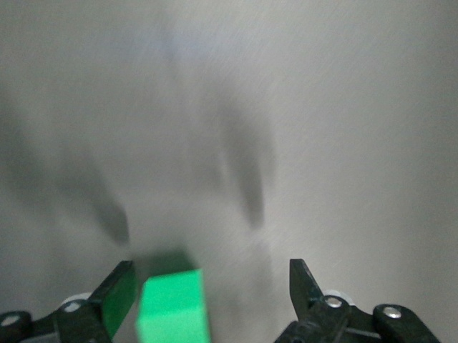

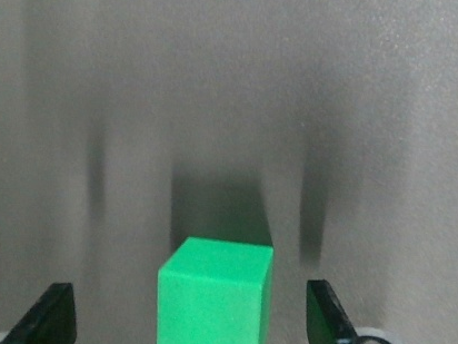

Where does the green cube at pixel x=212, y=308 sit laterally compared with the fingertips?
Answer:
Approximately 0.8 centimeters to the right.
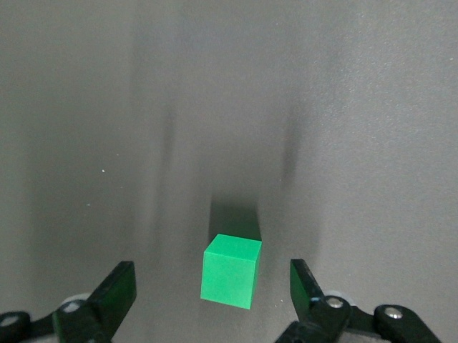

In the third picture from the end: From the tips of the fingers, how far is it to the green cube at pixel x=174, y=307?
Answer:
The gap is 2.8 centimeters.
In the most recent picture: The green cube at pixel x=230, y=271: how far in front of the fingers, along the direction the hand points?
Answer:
1.5 centimeters ahead.
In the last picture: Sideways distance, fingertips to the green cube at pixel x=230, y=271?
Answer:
I'd say 1.0 centimeters to the right.
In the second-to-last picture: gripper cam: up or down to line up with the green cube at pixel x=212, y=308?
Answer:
Up.
